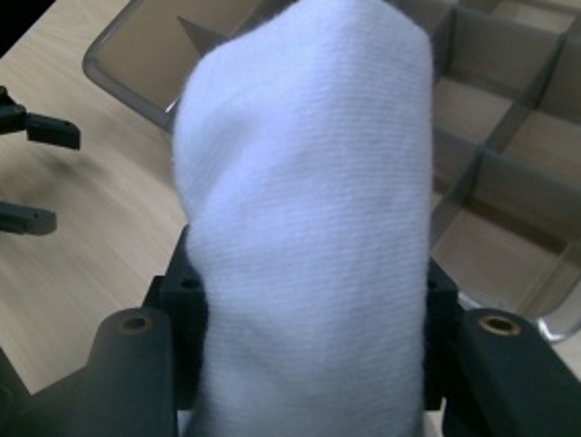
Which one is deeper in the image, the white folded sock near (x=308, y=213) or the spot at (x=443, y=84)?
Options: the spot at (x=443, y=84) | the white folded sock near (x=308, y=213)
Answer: the spot at (x=443, y=84)
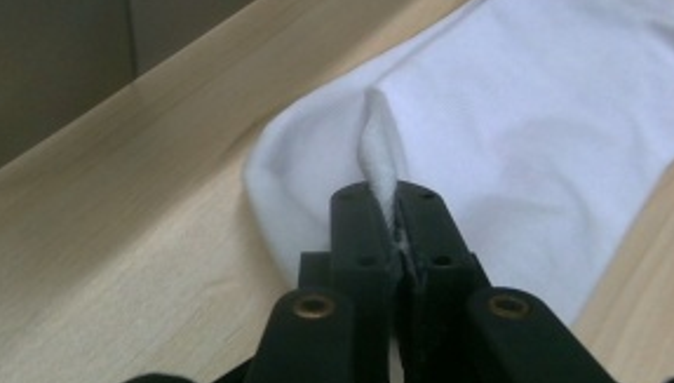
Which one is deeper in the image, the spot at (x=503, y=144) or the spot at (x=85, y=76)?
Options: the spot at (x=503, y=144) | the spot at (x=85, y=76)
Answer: the spot at (x=503, y=144)
